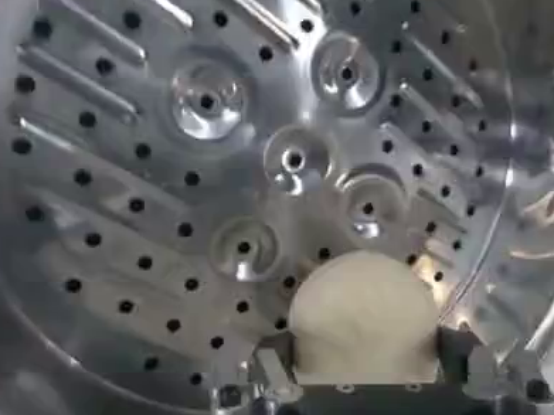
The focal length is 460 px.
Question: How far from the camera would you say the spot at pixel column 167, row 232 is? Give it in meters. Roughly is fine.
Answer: About 0.23 meters.

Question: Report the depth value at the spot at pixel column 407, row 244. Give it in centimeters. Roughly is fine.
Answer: About 27 centimeters.

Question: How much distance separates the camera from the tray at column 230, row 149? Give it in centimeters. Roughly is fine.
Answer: About 23 centimeters.

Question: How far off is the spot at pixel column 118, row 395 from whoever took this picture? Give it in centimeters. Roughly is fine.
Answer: About 23 centimeters.

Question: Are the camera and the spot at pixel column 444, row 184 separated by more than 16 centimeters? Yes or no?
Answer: Yes.

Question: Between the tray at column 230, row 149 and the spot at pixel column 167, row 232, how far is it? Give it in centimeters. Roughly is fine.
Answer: About 5 centimeters.

